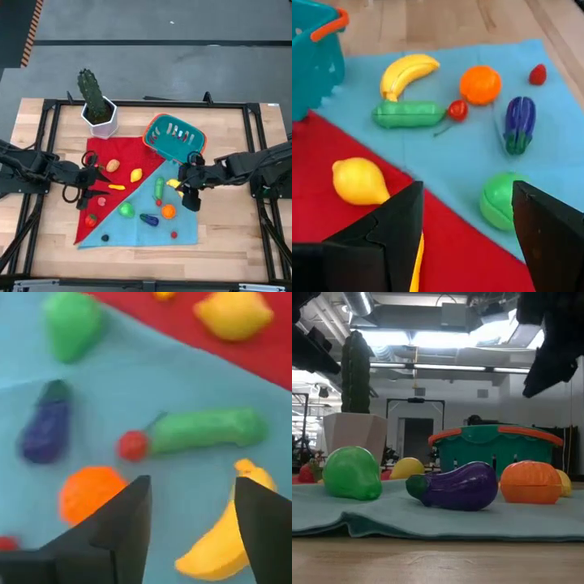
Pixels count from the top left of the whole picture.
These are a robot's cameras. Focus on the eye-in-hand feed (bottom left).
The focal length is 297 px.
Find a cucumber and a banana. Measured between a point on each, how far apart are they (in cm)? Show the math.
Cucumber: at (204, 429), depth ~ 22.0 cm
Banana: at (220, 536), depth ~ 19.9 cm
Offset in the image plane ~ 7.3 cm
Depth offset = 22.0 - 19.9 = 2.1 cm
Straight-line distance = sqrt(offset in the image plane**2 + depth offset**2) = sqrt(7.3**2 + 2.1**2) = 7.6 cm
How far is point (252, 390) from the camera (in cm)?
24.8
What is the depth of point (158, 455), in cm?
24.0
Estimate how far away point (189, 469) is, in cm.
23.5
